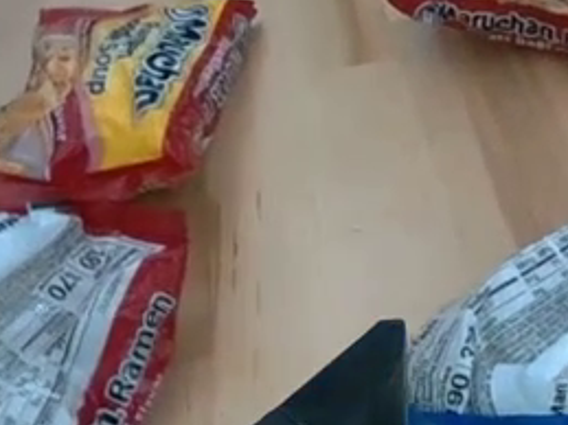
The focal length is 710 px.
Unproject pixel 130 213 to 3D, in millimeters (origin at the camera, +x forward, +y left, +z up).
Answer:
(259, 50, 0)

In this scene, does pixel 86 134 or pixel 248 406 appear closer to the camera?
pixel 248 406

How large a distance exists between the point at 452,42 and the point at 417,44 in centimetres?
1.7

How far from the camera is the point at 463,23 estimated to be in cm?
29.8

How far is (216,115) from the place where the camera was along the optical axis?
31.6 centimetres

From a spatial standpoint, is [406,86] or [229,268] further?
[406,86]

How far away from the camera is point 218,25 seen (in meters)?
0.34

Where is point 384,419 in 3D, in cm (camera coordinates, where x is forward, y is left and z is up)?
(7.8, -1.1, -2.3)

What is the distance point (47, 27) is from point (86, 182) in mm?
130

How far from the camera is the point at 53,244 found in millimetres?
252

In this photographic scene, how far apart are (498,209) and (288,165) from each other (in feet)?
0.30

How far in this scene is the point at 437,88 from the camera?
308mm

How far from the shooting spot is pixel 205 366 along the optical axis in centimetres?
24.8

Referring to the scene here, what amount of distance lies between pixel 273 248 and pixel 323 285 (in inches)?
1.11

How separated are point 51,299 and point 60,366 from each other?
0.02 meters

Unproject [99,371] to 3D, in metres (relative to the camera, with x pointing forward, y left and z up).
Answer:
(0.225, 0.052, -0.047)

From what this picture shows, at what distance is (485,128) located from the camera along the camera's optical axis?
28.4 cm

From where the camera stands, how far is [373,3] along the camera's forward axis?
0.36 meters

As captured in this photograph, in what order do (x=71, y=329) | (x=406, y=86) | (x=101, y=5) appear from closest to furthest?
(x=71, y=329) → (x=406, y=86) → (x=101, y=5)

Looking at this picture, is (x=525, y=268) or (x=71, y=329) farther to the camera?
(x=71, y=329)

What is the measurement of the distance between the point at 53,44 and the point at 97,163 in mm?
103

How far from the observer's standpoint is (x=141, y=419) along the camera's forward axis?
229 mm

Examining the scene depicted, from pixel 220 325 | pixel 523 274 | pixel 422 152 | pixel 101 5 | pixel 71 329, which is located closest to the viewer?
pixel 523 274
